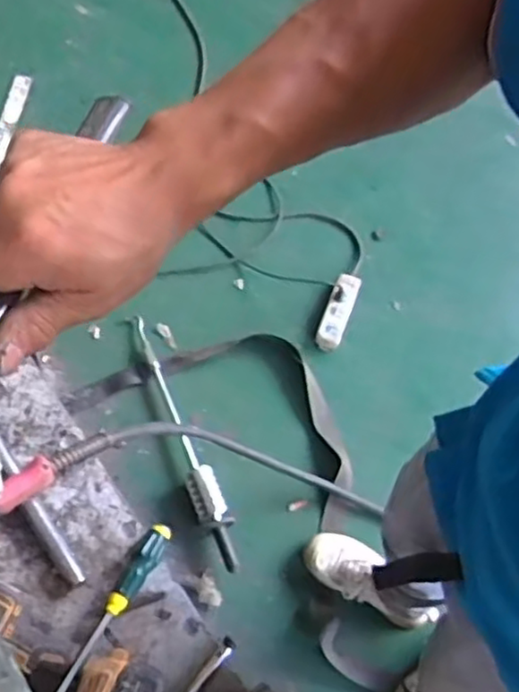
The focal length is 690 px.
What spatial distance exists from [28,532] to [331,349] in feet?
2.986

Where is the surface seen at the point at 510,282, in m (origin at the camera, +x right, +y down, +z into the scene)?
(0.563, -0.134, 1.666)

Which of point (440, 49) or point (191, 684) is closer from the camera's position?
point (440, 49)

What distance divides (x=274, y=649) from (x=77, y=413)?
0.659 meters

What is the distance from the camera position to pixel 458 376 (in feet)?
5.287

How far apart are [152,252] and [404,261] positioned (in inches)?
56.87

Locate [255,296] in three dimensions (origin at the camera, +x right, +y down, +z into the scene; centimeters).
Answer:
(-1.3, -11.1, 167.2)

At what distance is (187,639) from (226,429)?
2.228ft

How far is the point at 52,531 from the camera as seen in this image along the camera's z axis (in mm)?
834

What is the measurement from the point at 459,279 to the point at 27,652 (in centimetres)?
129.9

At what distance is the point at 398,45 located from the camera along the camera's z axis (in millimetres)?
376

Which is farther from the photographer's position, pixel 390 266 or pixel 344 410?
pixel 390 266

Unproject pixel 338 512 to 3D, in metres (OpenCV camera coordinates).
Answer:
(0.170, 0.358, 1.464)

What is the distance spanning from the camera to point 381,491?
58.16 inches

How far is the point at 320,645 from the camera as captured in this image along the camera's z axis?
132.5 cm

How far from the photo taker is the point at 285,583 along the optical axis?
4.541 feet

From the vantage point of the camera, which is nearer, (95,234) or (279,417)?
(95,234)

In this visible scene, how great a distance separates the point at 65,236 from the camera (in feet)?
1.061

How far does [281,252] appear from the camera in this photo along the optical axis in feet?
5.610

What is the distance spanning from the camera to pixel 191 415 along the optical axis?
1.460 metres

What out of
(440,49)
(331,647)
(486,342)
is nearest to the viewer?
(440,49)

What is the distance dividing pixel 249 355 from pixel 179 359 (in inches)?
6.26

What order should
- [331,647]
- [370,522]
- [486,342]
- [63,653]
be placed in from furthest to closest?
[486,342], [370,522], [331,647], [63,653]
